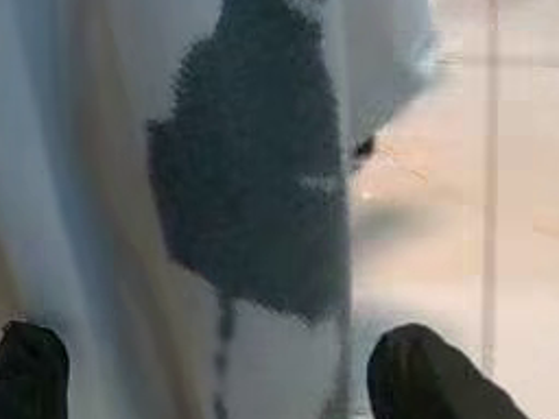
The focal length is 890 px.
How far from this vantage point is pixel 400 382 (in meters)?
0.099

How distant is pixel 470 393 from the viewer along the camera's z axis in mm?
90

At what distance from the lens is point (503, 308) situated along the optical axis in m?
1.024

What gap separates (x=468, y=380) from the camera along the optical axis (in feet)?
0.309
